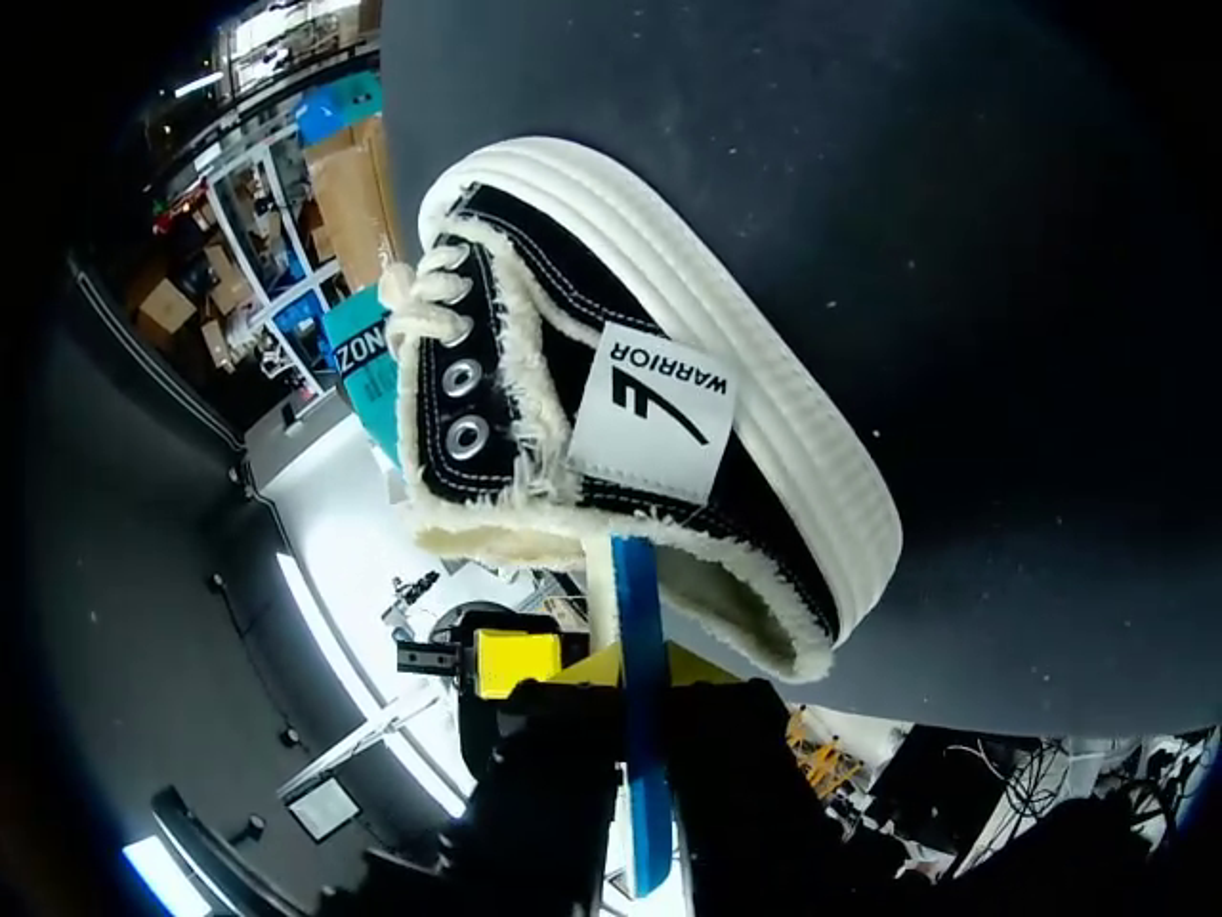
> Distance from the white sewn label at 655,419 to the shoe at 554,249? Roughly is fine.
About 6 cm apart.
> Teleop here, how wide is the white sewn label so I can set the jaws? Roughly is fine.
That'd be about 4 cm.
